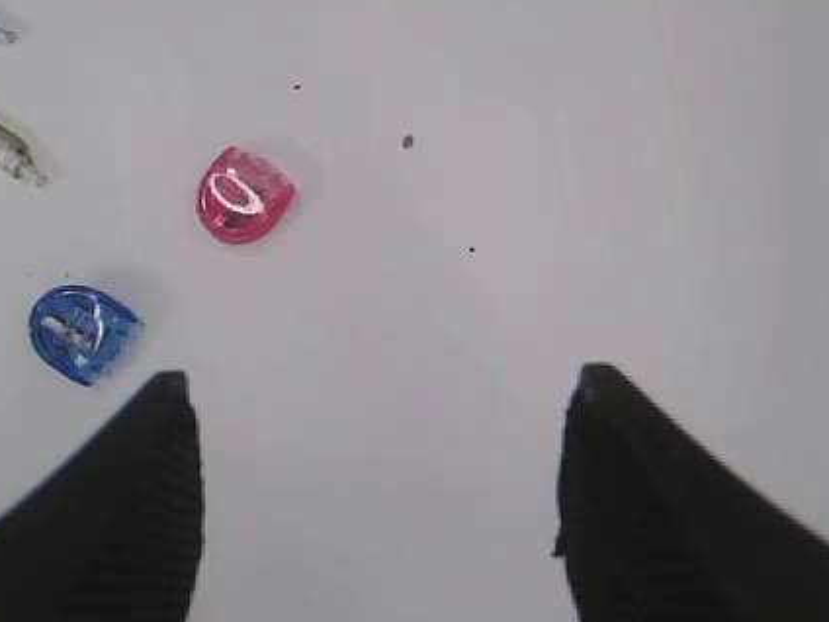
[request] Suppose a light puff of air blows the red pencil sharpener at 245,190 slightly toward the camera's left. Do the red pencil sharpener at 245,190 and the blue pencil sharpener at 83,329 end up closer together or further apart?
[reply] closer together
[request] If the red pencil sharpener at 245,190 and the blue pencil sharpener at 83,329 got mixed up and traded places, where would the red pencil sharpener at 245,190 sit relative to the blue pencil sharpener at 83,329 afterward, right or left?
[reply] left
